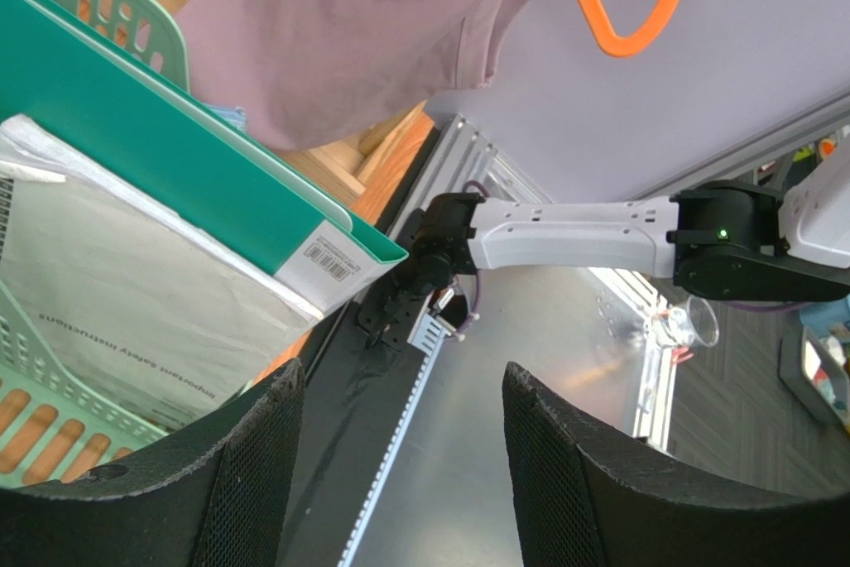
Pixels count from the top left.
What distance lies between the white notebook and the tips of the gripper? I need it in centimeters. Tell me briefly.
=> About 25.2 centimetres.
